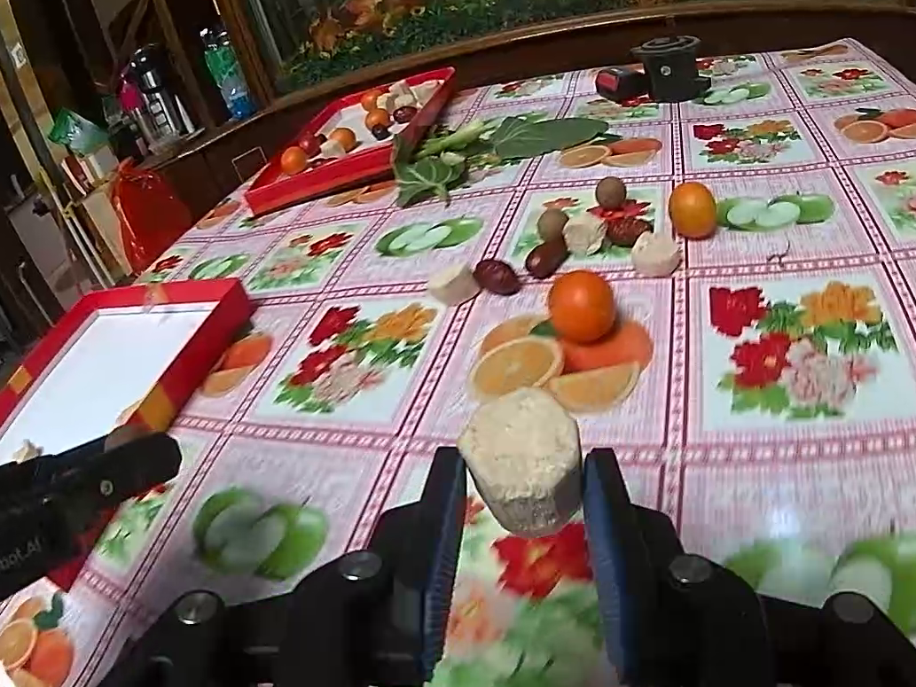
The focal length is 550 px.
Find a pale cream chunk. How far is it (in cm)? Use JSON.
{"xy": [520, 472], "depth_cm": 10.9}
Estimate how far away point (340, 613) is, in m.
0.064
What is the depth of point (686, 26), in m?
1.095
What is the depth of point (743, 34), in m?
1.075
